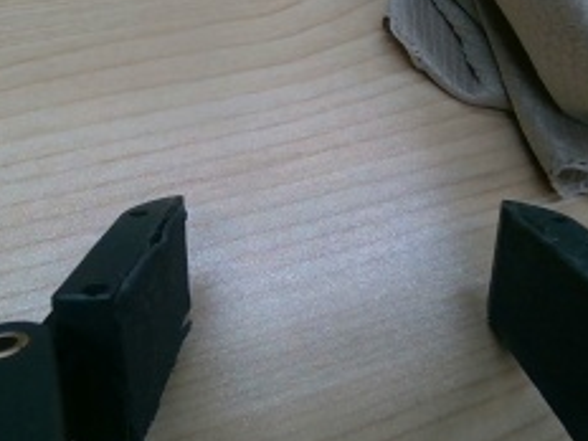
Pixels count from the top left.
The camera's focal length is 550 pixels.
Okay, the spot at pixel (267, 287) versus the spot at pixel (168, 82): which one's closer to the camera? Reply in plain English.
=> Looks like the spot at pixel (267, 287).
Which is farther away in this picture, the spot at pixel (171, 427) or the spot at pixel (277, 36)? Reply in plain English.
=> the spot at pixel (277, 36)
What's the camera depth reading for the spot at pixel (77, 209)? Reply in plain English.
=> Approximately 4.6 inches.
